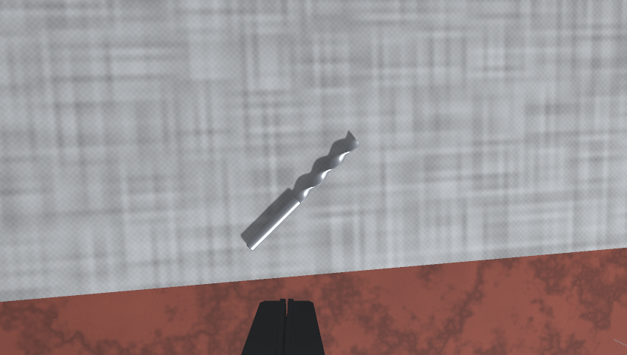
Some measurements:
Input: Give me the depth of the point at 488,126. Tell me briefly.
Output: From the lens, the point at 488,126 is about 0.276 metres away.
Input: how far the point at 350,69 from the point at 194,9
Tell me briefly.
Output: Going straight from the point at 350,69 to the point at 194,9 covers 0.075 metres.
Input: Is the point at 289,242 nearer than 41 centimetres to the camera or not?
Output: Yes
